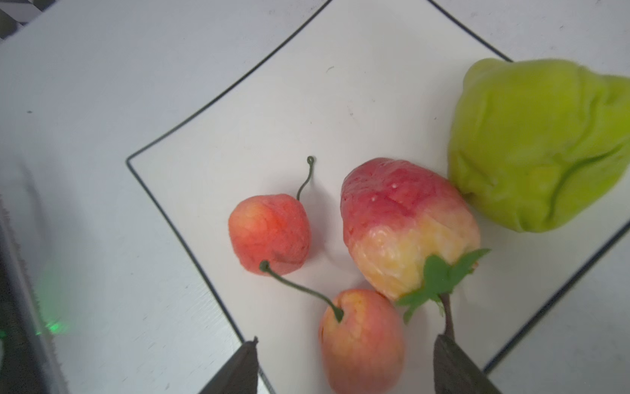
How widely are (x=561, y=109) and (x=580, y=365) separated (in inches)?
4.58

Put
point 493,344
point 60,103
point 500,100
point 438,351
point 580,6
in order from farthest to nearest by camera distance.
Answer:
point 60,103 > point 580,6 > point 493,344 > point 500,100 > point 438,351

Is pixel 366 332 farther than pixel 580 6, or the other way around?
pixel 580 6

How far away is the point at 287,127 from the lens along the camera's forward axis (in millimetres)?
178

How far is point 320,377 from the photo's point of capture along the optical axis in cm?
13.3

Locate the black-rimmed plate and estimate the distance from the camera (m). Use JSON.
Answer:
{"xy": [302, 91], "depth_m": 0.185}

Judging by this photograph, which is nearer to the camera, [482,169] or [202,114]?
[482,169]

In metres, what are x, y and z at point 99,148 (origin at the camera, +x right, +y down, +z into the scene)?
(-0.167, -0.035, 0.205)

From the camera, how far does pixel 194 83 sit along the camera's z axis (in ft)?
0.68

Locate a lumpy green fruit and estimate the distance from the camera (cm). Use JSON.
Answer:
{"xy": [544, 142], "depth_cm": 9.3}

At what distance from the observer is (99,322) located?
0.16m

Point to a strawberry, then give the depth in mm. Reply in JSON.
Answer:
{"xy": [400, 217], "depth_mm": 109}

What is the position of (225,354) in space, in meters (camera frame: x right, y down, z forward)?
(-0.051, 0.085, 0.145)

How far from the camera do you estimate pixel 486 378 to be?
0.207 feet

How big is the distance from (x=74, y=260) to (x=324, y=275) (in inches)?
6.86

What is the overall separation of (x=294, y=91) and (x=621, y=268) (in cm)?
21.1

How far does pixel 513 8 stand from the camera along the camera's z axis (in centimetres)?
17.6

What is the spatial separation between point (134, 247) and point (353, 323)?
0.15 meters

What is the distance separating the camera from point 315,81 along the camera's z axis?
0.610ft

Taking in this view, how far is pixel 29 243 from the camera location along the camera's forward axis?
190 millimetres
